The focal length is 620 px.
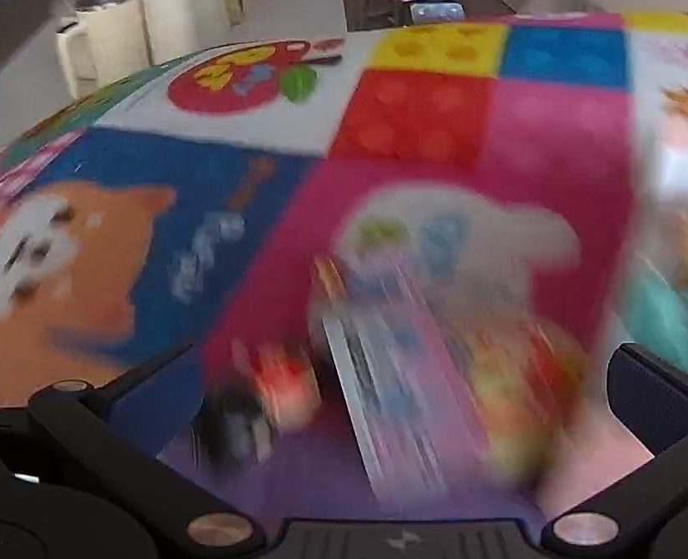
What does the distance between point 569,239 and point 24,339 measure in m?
0.293

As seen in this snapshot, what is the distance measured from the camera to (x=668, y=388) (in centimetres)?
9.5

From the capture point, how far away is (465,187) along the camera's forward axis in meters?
0.358

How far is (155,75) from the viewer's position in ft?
1.732

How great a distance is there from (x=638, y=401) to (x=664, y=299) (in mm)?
151

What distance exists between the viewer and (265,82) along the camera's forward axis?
17.95 inches

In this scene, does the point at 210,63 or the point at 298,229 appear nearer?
the point at 298,229

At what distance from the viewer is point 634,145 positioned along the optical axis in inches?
14.17

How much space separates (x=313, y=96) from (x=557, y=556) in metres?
0.414

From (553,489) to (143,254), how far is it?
0.243 m

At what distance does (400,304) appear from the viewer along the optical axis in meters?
0.267

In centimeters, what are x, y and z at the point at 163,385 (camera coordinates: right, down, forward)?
(-3.3, 2.0, 11.1)

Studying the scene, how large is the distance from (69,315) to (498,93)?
1.015ft

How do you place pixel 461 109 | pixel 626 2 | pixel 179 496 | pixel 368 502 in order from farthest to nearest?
pixel 626 2
pixel 461 109
pixel 368 502
pixel 179 496

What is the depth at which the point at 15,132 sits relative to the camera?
0.705 metres

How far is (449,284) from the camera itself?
0.305m

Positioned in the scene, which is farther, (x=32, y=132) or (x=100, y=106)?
(x=32, y=132)

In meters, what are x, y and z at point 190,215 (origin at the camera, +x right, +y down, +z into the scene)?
(-0.092, -0.037, 0.359)

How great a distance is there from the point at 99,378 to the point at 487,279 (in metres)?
0.195

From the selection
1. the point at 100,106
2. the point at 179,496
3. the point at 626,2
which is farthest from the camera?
the point at 626,2

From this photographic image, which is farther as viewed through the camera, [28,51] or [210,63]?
[28,51]

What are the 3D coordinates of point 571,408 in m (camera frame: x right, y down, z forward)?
(0.085, 0.051, 0.223)

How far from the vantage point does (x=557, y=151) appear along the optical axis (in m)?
0.369
